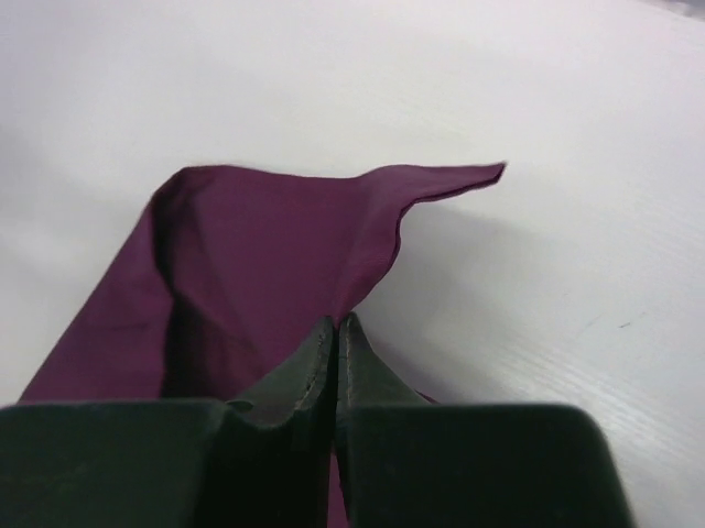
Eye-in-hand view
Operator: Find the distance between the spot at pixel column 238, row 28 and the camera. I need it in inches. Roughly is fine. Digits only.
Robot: 13
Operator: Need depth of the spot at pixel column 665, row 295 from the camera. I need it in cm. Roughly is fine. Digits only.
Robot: 24
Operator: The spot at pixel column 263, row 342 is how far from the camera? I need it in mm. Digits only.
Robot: 270
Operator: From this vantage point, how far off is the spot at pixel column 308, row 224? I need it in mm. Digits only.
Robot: 283
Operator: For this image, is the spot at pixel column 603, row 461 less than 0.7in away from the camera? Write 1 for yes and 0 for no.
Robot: 0
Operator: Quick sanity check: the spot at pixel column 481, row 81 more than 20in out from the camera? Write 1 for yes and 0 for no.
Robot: 0
